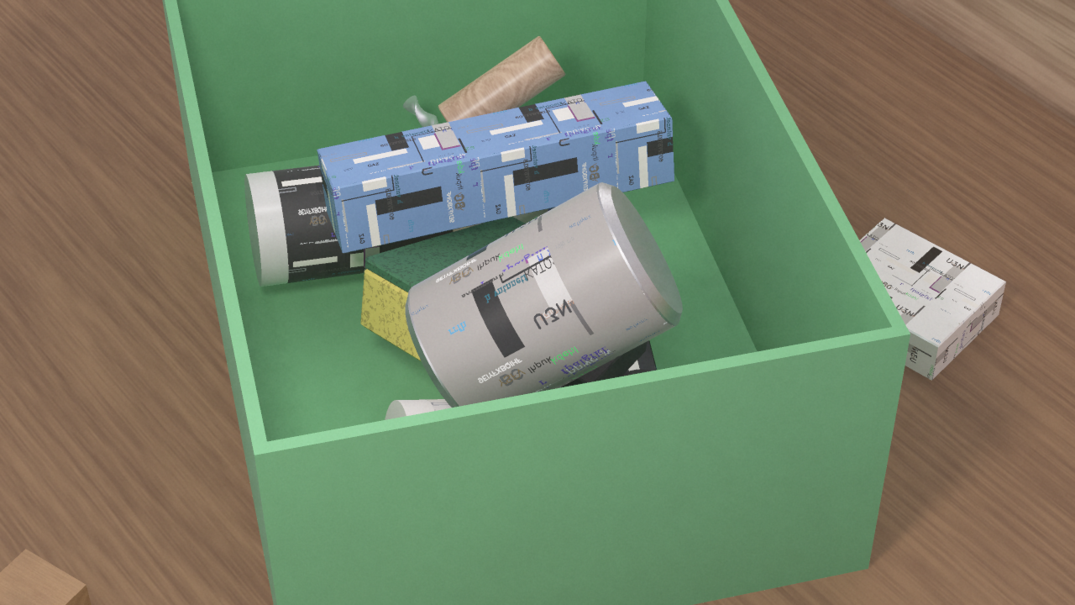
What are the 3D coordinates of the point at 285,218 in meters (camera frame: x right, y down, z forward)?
(-0.139, -0.047, 1.100)

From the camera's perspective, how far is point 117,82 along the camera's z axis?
131.8 cm

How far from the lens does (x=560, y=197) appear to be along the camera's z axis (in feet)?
3.52

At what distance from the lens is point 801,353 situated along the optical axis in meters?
0.90

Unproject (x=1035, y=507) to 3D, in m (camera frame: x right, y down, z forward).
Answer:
(0.263, 0.108, 1.053)

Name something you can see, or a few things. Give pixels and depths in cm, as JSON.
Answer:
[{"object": "cylinder", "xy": [506, 83], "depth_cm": 111.4}, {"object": "can", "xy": [544, 302], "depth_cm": 88.3}]

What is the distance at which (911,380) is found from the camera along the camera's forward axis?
1120 millimetres

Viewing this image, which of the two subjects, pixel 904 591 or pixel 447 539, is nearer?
pixel 447 539

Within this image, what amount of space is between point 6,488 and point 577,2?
1.475 ft

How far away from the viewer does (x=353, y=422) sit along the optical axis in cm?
109.4

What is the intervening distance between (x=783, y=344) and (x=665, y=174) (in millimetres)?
112

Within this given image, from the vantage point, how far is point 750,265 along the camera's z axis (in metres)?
1.12

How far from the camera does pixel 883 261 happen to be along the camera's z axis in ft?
3.77

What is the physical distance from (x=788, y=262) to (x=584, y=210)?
193 millimetres

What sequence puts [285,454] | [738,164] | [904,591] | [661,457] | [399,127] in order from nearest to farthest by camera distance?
1. [285,454]
2. [661,457]
3. [904,591]
4. [738,164]
5. [399,127]

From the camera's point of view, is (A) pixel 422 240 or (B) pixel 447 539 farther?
(A) pixel 422 240

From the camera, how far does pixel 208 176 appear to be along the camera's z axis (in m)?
0.99

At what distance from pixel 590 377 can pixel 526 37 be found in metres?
0.35
